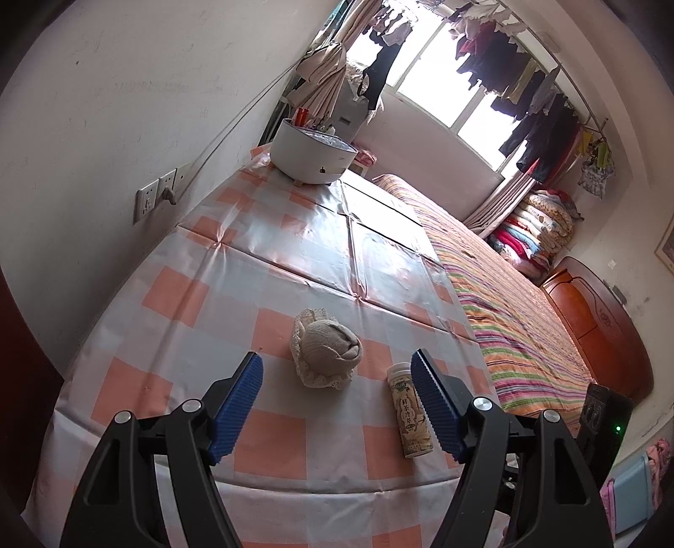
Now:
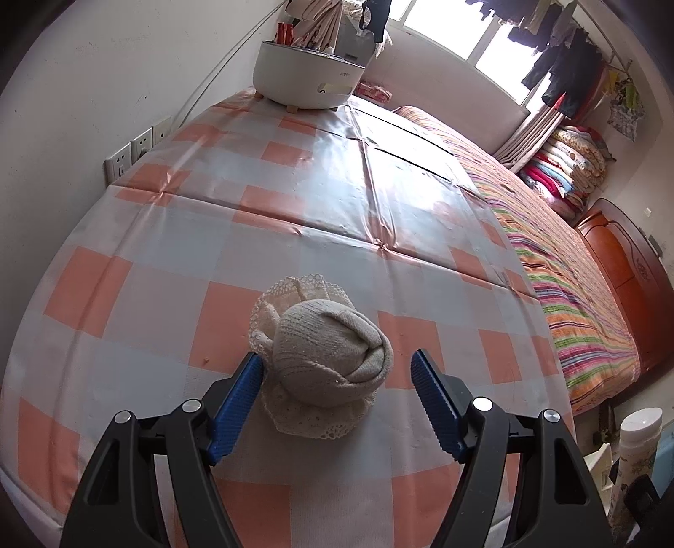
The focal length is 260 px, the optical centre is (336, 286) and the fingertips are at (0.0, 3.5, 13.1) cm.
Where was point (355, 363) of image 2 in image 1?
[344, 349]
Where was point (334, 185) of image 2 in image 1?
[328, 253]
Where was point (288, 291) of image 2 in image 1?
[307, 316]
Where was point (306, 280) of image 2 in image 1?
[317, 311]
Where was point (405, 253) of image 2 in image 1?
[372, 303]
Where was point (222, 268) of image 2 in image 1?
[265, 299]
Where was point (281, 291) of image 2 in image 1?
[303, 315]
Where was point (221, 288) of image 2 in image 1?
[267, 311]
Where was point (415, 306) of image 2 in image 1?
[377, 335]
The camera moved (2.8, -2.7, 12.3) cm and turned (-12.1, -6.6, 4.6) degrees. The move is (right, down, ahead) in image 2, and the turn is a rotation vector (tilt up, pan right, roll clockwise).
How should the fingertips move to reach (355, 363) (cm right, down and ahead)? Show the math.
Same point in image 1: (344, 349)
Lens distortion: small
With the camera's turn undone = (344, 349) rotated by (12.1, 6.6, -4.6) degrees = (376, 291)
Disparity in y = 291 - 363 = -72 px
Pixels from centre = 291 - 286 = 5 px
Depth = (focal length · move down - pixels from centre · move ahead) / disparity = (260 · (-2.7) - 5 · 12.3) / (-72) = (-702 - 61.5) / (-72) = -763.5 / (-72) = 10.6 cm
Right of the camera = (x - centre x) · depth / focal length = (355 - 336) · 10.6 / 260 = 0.8 cm
Down from the camera = (y - centre y) · depth / focal length = (363 - 286) · 10.6 / 260 = 3.1 cm
Offset = (right, down, depth) - fingertips = (0.8, 3.1, 10.6) - (0.0, 3.5, 13.1) = (0.8, -0.4, -2.5) cm
If I closed now, would that point be between the fingertips? yes
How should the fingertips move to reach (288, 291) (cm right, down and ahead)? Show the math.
Same point in image 1: (307, 316)
Lens distortion: small
With the camera's turn undone = (307, 316) rotated by (12.1, 6.6, -4.6) degrees = (337, 262)
Disparity in x = 337 - 288 = 49 px
Pixels from centre = 337 - 336 = 1 px
Depth = (focal length · move right - pixels from centre · move ahead) / disparity = (260 · 2.8 - 1 · 12.3) / 49 = (728 - 12.3) / 49 = 715.7 / 49 = 14.6 cm
Right of the camera = (x - centre x) · depth / focal length = (288 - 336) · 14.6 / 260 = -2.7 cm
Down from the camera = (y - centre y) · depth / focal length = (291 - 286) · 14.6 / 260 = 0.3 cm
Offset = (right, down, depth) - fingertips = (-2.7, 0.3, 14.6) - (0.0, 3.5, 13.1) = (-2.7, -3.2, 1.5) cm
If I closed now, would that point be between the fingertips? no
